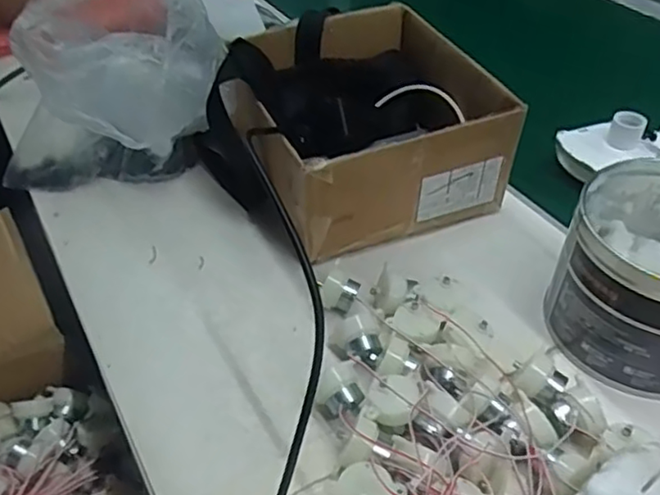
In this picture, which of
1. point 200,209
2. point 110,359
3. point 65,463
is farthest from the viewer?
point 200,209

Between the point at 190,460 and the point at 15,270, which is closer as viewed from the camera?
the point at 190,460

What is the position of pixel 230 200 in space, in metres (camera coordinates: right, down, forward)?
(-0.092, -0.044, 0.592)

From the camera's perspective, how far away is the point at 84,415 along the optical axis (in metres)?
0.545

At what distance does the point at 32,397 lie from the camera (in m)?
0.534

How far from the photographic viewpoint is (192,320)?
1.584ft

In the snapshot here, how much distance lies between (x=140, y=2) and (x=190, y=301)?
1.005 feet

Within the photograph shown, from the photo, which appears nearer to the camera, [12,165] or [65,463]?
[65,463]

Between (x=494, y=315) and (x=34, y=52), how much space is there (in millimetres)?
467

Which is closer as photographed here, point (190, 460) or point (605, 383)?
point (190, 460)

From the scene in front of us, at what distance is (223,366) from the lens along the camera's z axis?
17.78 inches

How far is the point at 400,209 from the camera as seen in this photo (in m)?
0.517

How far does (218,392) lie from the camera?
0.434 m

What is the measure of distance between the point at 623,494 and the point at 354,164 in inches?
10.28

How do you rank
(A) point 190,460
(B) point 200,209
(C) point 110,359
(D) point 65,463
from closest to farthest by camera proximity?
(A) point 190,460 → (C) point 110,359 → (D) point 65,463 → (B) point 200,209

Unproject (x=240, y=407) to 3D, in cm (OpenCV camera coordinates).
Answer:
(-6.0, 10.7, 42.5)

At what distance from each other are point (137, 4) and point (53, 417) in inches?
15.27

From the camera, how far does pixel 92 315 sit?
482 millimetres

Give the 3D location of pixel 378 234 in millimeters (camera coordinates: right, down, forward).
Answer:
(40, -10, 529)

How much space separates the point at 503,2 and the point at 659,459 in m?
1.586

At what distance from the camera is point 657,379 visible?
1.385ft

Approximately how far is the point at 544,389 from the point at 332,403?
0.135 meters

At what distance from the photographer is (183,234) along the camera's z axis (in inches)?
21.86
